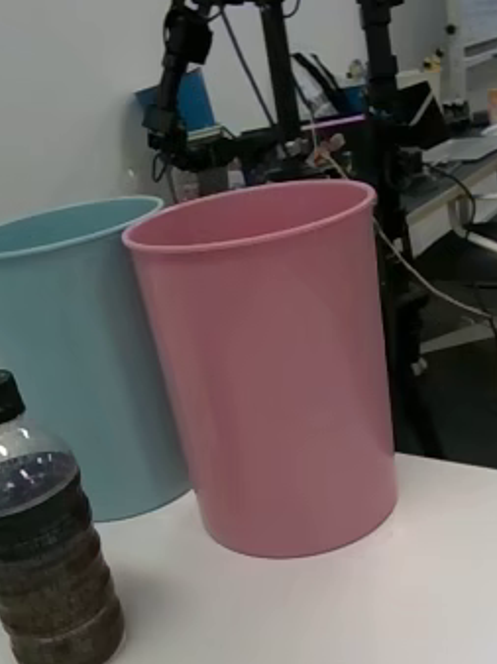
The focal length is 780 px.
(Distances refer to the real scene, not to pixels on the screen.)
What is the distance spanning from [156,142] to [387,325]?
0.465m

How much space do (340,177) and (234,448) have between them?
0.589 meters

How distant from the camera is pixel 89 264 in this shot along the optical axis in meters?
0.527

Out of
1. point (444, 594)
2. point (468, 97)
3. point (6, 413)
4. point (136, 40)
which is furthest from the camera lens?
point (468, 97)

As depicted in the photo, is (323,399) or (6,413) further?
(323,399)

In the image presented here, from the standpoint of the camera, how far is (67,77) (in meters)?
2.013

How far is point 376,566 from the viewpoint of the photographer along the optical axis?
488 millimetres

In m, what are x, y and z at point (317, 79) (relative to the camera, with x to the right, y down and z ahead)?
(0.234, -0.856, 2.704)

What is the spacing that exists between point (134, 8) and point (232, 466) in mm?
1965

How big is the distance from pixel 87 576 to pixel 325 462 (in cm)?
16.2

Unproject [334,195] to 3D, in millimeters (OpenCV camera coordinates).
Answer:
(60, -94, 549)

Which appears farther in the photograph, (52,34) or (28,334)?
(52,34)

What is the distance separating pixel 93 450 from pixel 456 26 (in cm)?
309.7

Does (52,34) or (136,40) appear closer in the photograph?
(52,34)

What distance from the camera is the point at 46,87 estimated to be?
6.427 ft

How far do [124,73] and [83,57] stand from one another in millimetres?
146

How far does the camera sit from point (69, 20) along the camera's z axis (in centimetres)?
200.8

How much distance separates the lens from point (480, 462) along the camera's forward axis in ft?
6.804

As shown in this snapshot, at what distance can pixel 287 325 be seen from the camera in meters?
0.452

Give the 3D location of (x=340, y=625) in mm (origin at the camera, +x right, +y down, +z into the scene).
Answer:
(54, 173, 443)

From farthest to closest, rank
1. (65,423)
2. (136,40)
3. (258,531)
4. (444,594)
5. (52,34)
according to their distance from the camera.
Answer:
1. (136,40)
2. (52,34)
3. (65,423)
4. (258,531)
5. (444,594)

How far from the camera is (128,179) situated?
220.8 cm

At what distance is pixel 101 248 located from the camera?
1.731 ft
